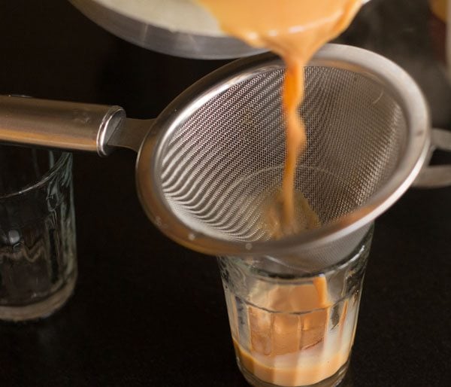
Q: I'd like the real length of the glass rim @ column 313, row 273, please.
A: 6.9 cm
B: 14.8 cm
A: A
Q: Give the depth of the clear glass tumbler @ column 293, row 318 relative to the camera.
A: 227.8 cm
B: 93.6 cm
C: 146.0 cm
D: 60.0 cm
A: D
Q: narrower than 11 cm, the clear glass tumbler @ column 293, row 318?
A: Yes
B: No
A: A
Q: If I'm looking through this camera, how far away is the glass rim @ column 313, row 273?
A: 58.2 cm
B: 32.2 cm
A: A
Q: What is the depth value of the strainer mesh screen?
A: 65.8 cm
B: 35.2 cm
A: A
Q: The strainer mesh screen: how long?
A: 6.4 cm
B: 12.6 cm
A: B
